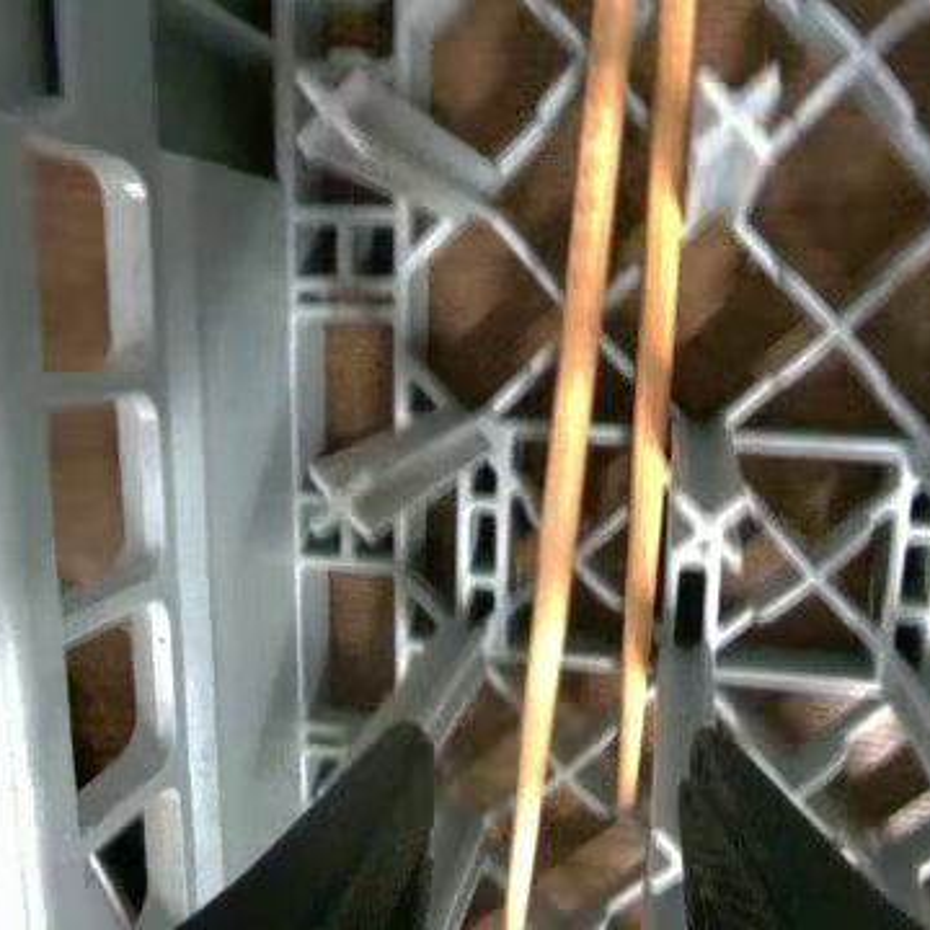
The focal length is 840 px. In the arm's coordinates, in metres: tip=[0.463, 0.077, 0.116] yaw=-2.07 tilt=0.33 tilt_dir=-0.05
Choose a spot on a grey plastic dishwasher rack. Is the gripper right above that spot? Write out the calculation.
Grey plastic dishwasher rack: at (96, 81)
Spot straight below the gripper: (617, 553)
Gap right in the image ≈ -0.082 m
Gap up in the image ≈ 0.091 m
Image right, in the arm's axes = (cos(yaw), sin(yaw)) = (cos(-2.07), sin(-2.07)) = (-0.479, -0.878)
Image up, in the arm's axes = (-sin(yaw), cos(yaw)) = (0.878, -0.479)
Move = gap right × image right + gap up × image up = -0.082 × (-0.479, -0.878) + 0.091 × (0.878, -0.479) = (0.119, 0.028) m
New position = tip + move = (0.463, 0.077) + (0.119, 0.028) = (0.582, 0.105) m
Distance to move = √(0.119² + 0.028²) = 0.122 m
Lined up (within 0.02 m)? 0.122 ≥ 0.02, so no
